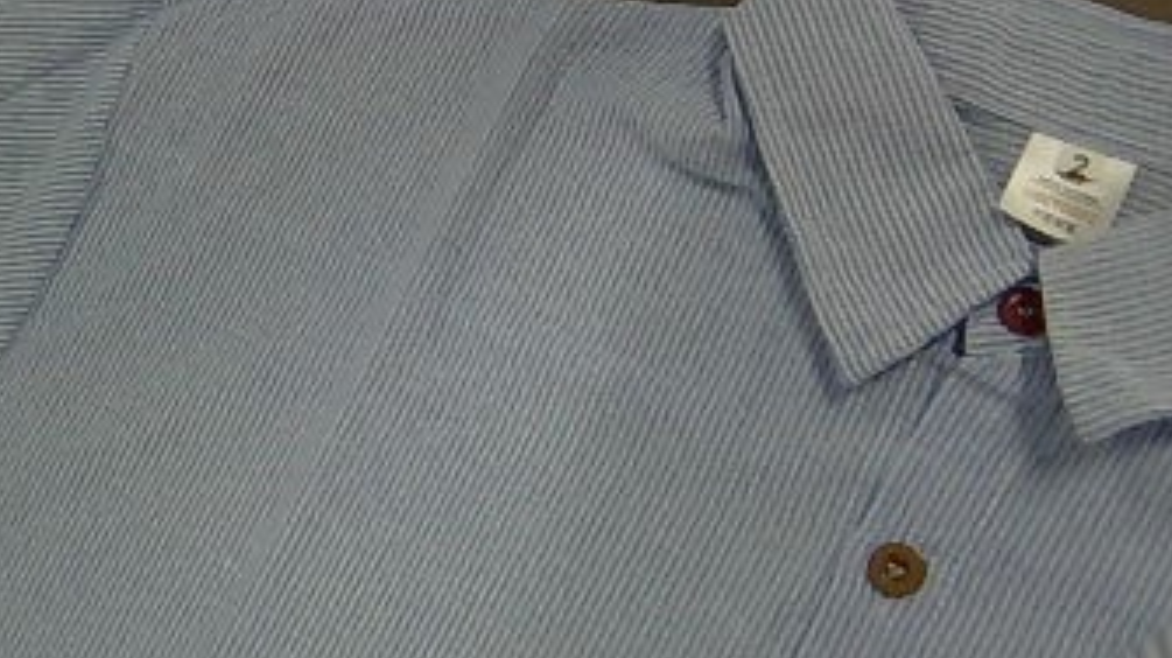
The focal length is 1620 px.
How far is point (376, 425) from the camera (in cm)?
44.5
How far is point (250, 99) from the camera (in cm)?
48.5
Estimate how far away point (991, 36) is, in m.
0.415
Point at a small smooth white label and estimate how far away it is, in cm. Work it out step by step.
Position in the image: (1068, 190)
Edge pixels: (1020, 165), (1114, 212)
Size in pixels = sqrt((1114 - 1020)**2 + (212 - 165)**2) = 105 px
Actual size ~ 2.5 cm
Distance = focal length * actual size / size in pixels = 1620 * 2.5 / 105 = 38.6 cm
